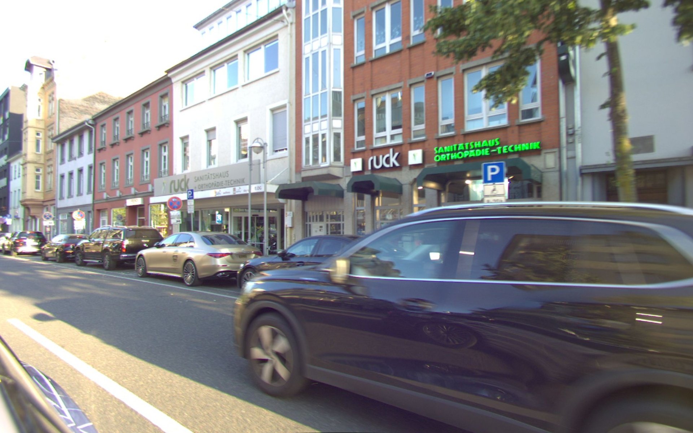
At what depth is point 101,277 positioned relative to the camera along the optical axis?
39.3 feet

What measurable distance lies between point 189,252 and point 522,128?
9.19m

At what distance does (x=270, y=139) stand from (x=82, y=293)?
8.67m

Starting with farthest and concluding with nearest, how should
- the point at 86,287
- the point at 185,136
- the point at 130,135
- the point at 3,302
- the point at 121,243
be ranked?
1. the point at 130,135
2. the point at 185,136
3. the point at 121,243
4. the point at 86,287
5. the point at 3,302

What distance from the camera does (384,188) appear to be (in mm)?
9986

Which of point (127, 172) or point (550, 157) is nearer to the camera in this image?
point (550, 157)

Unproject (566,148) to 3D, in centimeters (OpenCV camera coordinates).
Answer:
(516, -150, 826)

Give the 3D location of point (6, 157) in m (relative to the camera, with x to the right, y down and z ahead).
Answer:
(-42.66, -7.17, 45.90)

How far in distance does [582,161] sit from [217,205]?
45.3ft

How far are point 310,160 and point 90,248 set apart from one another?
34.3 ft

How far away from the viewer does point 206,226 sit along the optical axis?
17702 mm

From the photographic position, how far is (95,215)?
26.8 metres

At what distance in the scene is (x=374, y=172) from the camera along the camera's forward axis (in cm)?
1156

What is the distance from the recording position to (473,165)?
8281 mm

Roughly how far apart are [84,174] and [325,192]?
2635 centimetres

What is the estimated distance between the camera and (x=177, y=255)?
1028cm

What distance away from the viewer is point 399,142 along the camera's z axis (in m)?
11.0

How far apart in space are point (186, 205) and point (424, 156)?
9.75 meters

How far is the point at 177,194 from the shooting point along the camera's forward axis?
16972 mm

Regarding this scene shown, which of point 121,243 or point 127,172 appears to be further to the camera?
point 127,172

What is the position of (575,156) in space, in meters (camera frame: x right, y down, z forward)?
(5.35, -1.30, 8.21)

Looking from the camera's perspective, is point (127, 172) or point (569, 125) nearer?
point (569, 125)

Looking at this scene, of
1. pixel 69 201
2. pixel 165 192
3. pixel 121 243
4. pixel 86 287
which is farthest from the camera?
pixel 69 201
